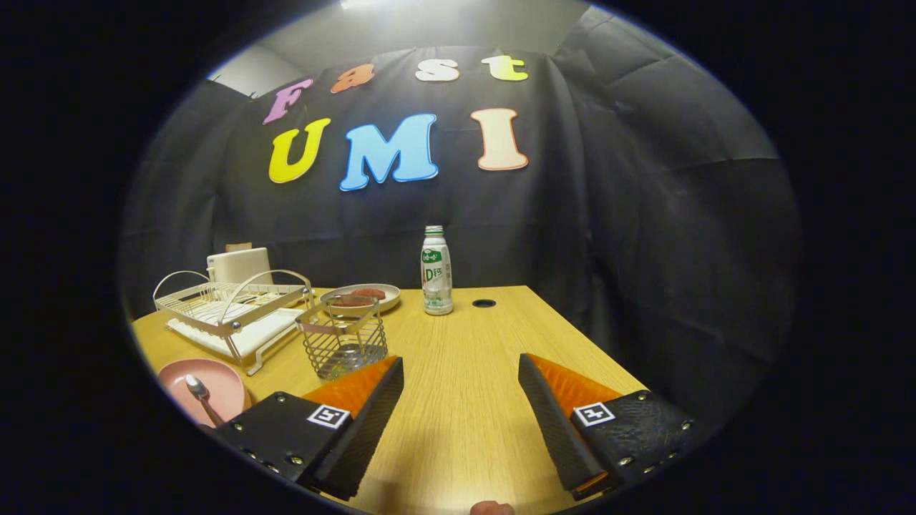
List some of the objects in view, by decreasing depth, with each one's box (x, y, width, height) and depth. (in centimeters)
1. colorful letter: [470, 108, 58, 62]; 66.7 cm
2. colorful letter: [339, 114, 99, 77]; 66.3 cm
3. white plate: [318, 283, 83, 32]; 58.3 cm
4. white bottle: [421, 225, 33, 90]; 45.5 cm

